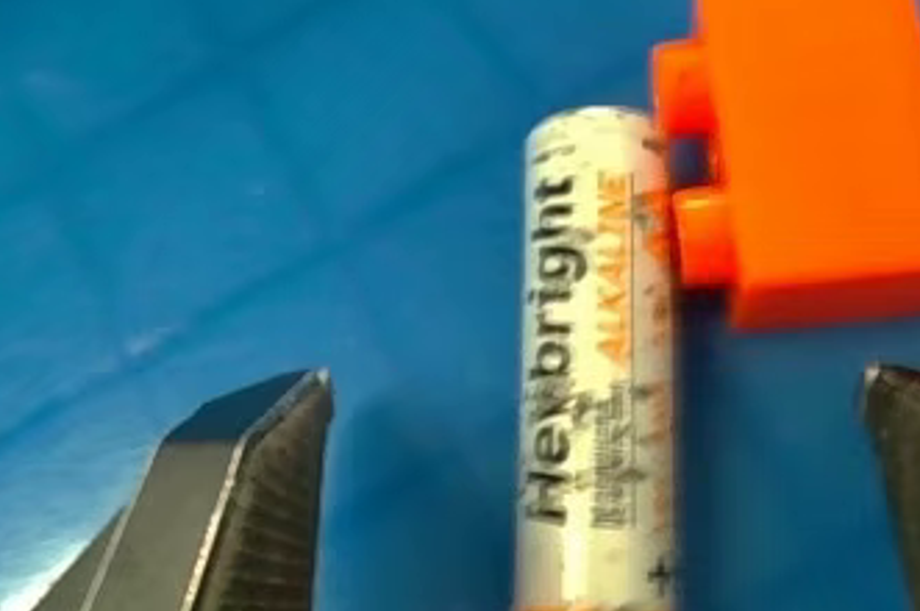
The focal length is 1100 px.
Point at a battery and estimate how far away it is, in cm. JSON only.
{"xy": [598, 312], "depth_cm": 10.4}
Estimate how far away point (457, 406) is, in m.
0.117
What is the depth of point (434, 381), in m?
0.118
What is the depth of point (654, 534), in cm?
9.9
